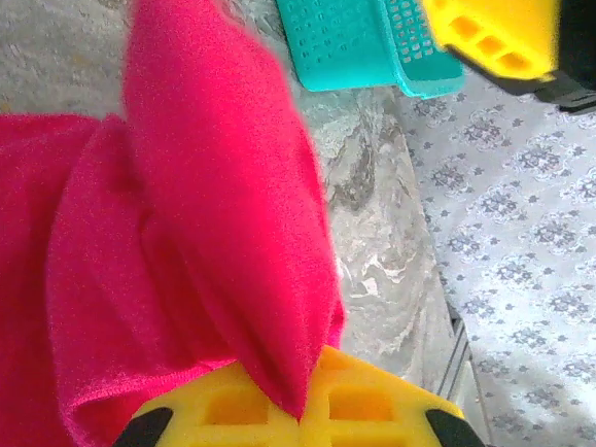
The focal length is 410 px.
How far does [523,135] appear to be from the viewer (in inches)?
22.58

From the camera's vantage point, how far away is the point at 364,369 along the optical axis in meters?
0.077

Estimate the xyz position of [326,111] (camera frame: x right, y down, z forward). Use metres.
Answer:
(0.030, -0.116, 0.417)

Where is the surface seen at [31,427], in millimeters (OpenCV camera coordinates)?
(-80, 61, 120)

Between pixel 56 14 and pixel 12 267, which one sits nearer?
pixel 12 267

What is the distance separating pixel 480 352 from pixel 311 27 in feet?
2.056

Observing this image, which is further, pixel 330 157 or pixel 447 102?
pixel 447 102

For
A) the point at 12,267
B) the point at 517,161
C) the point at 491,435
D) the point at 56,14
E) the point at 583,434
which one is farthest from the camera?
the point at 491,435

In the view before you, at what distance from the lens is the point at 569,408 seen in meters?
0.667

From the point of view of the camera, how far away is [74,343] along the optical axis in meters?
0.098

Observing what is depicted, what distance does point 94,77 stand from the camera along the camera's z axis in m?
0.214

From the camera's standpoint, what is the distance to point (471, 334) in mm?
713

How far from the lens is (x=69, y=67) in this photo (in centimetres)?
20.3

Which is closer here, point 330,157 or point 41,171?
point 41,171

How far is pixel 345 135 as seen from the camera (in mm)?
443

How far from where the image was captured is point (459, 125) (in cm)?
61.4

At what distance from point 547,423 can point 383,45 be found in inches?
28.23

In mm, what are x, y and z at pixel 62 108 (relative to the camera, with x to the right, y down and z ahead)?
(-118, -57, 198)

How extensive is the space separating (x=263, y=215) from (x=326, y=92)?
0.374 m

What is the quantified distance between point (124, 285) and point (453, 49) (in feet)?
0.467

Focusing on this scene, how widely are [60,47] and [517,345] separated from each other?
742 mm

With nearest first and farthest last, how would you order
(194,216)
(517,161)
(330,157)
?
(194,216) → (330,157) → (517,161)

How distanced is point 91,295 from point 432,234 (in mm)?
656
